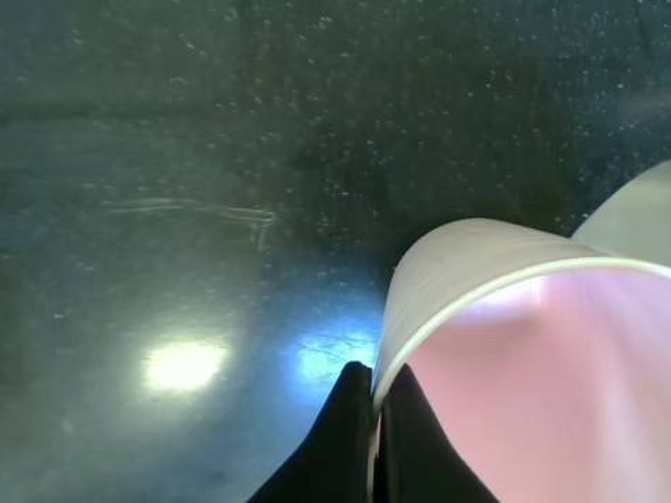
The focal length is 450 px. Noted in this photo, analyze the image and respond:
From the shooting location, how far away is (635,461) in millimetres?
113

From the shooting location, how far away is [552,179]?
160 millimetres

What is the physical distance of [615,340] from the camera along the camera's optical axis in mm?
129

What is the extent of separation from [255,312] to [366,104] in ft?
0.270

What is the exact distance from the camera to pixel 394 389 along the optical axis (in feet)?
0.267

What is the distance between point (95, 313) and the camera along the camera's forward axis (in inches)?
6.32

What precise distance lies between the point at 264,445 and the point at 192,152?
0.360 feet

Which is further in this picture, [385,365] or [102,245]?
[102,245]

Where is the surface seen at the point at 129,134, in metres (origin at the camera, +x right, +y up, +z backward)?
(-0.067, 0.038, -0.151)

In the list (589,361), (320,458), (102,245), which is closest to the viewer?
(320,458)

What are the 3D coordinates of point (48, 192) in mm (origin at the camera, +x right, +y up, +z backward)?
(-95, 20, -153)

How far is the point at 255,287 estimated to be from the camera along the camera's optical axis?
162 millimetres

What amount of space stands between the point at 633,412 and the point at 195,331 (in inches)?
5.47

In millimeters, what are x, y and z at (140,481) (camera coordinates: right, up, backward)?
(-74, -87, -173)

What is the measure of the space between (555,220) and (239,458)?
0.486 feet

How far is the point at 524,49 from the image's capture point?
153mm

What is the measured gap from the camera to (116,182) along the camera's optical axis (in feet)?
0.503

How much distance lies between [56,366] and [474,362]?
0.482ft

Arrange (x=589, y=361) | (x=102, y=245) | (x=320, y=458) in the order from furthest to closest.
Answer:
(x=102, y=245)
(x=589, y=361)
(x=320, y=458)

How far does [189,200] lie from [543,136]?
4.94 inches

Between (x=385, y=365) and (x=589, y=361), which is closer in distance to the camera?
(x=385, y=365)

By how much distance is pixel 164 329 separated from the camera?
0.532ft

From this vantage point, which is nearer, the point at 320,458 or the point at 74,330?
the point at 320,458
